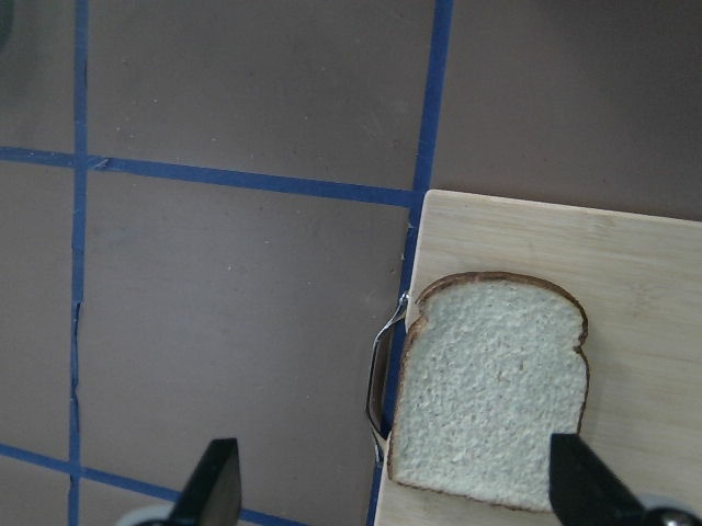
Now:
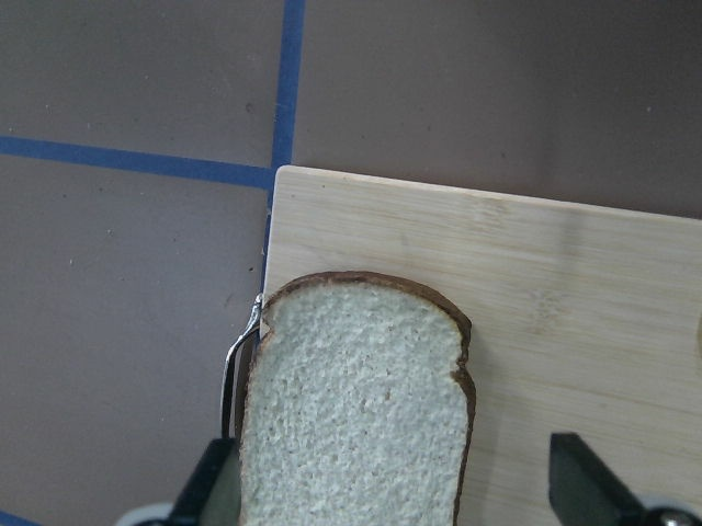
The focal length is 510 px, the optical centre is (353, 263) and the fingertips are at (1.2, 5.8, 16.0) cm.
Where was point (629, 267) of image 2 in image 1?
out of view
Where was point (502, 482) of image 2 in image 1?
[604, 432]
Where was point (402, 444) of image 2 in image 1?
[530, 404]
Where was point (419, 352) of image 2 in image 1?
[548, 332]
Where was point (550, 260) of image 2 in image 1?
[646, 260]
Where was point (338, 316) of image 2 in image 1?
[481, 306]
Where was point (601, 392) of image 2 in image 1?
[684, 360]
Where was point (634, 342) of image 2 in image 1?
out of view
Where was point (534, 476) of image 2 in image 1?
[629, 425]
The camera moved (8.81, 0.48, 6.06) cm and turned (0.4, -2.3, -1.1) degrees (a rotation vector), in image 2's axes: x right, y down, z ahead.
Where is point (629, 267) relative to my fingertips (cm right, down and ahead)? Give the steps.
Same point in image 1: out of view, so can't triangulate
Depth by eye ≈ 19.8 cm
Right of the camera = (x - centre x) * depth / focal length = (629 - 353) * 19.8 / 510 = 10.7 cm
Down from the camera = (y - centre y) * depth / focal length = (267 - 263) * 19.8 / 510 = 0.2 cm
From the fingertips = (right, down, depth) - fingertips = (10.7, 0.2, 19.8) - (1.2, 5.8, 16.0) = (9.5, -5.6, 3.8) cm
Would the fingertips close on that exact spot? no
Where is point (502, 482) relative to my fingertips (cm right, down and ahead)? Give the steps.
Same point in image 1: (604, 432)
Lens distortion: small
Corrected for the turn = (604, 432) rotated by (-0.4, 2.3, 1.1) degrees = (627, 445)
Parallax in x = 627 - 502 = 125 px
Pixels from centre = 627 - 353 = 274 px
Depth = (focal length * move right - pixels from centre * move ahead) / parallax = (510 * 8.81 - 274 * 6.06) / 125 = (4493.1 - 1660.44) / 125 = 2832.66 / 125 = 22.7 cm
Right of the camera = (x - centre x) * depth / focal length = (502 - 353) * 22.7 / 510 = 6.6 cm
Down from the camera = (y - centre y) * depth / focal length = (482 - 263) * 22.7 / 510 = 9.7 cm
From the fingertips = (right, down, depth) - fingertips = (6.6, 9.7, 22.7) - (1.2, 5.8, 16.0) = (5.4, 3.9, 6.7) cm
Would the fingertips close on that exact spot? no
